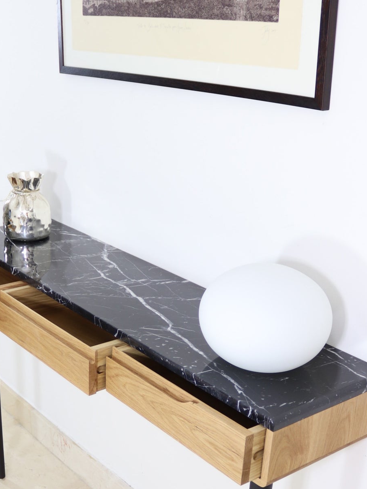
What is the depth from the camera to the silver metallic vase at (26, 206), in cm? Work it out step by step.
Edge pixels: (26, 171), (26, 241)
Physical size across the line of sight ≈ 19.7 cm
Size in pixels = 241 - 171 = 70 px
Focal length ≈ 700 px
Depth = focal length * physical size / size in pixels = 700 * 19.7 / 70 = 197.0 cm
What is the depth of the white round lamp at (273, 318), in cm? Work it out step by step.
Edge pixels: (198, 318), (332, 318)
Physical size across the line of sight ≈ 23.7 cm
Size in pixels = 332 - 198 = 134 px
Depth = focal length * physical size / size in pixels = 700 * 23.7 / 134 = 123.8 cm
